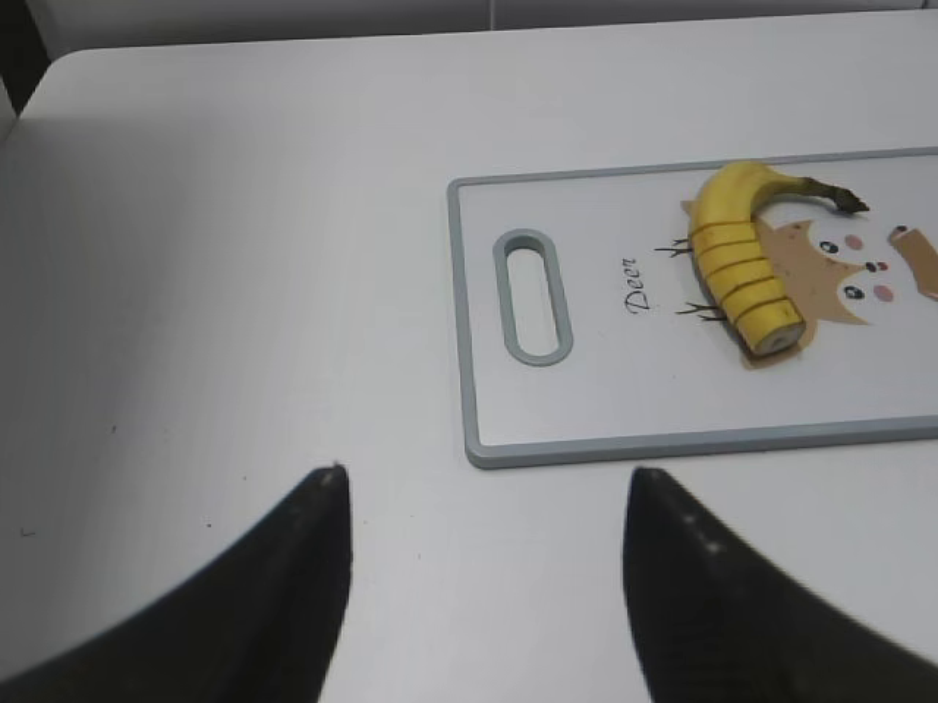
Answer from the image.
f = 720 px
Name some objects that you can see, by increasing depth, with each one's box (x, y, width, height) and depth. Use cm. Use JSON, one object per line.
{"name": "white cutting board", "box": [448, 149, 490, 318], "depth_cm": 40.1}
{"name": "yellow toy banana", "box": [689, 161, 180, 195], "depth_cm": 41.8}

